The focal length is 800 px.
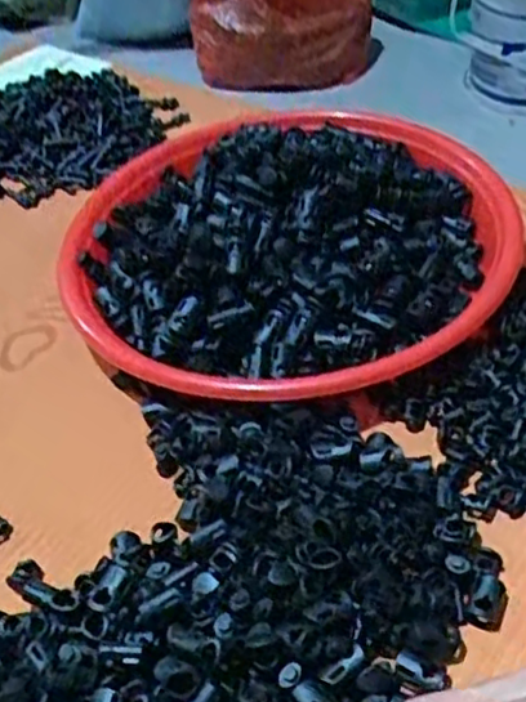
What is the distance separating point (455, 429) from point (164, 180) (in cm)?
24.2

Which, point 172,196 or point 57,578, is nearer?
point 57,578

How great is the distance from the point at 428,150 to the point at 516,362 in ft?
0.594

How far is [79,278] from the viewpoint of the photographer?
46.5 cm

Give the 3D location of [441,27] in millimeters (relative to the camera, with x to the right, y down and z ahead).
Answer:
(340, -595, 1589)

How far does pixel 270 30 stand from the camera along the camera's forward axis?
156.4 cm

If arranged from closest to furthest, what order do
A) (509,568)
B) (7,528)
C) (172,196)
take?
1. (509,568)
2. (7,528)
3. (172,196)

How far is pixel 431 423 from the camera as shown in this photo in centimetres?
38.6

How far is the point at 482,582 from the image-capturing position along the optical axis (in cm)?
31.1

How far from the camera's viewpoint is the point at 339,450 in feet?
1.165

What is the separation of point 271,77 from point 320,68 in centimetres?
11.6

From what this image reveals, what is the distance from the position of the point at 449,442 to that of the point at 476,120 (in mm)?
1448

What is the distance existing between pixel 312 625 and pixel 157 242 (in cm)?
24.8

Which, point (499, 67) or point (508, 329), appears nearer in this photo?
point (508, 329)

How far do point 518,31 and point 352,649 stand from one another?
4.427 feet

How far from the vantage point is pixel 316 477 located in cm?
34.9

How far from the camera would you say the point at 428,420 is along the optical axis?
0.387 m

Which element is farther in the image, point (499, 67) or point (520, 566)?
point (499, 67)

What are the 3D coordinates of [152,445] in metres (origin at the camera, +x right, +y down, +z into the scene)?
(-0.054, 0.047, 0.400)

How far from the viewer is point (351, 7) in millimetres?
1643

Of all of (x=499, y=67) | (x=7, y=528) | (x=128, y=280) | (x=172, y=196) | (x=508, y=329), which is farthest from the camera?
(x=499, y=67)

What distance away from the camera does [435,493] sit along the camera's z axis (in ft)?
1.134

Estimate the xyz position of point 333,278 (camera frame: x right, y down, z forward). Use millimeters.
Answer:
(38, -37, 437)
